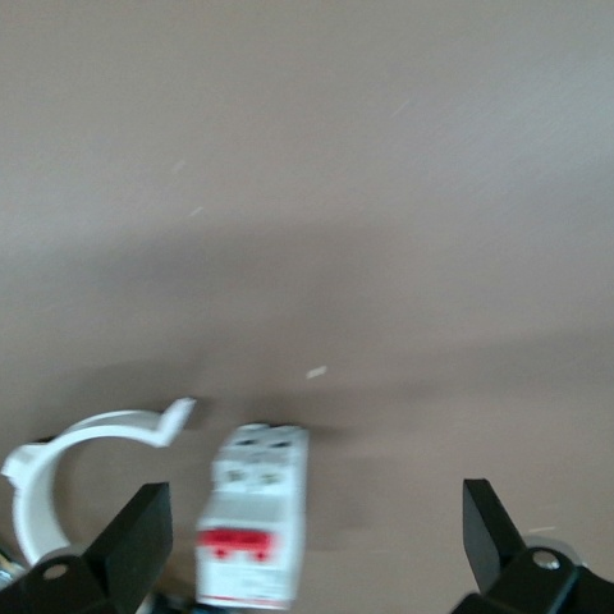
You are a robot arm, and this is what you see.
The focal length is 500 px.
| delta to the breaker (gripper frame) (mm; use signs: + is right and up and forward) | [-33, -45, 56] |
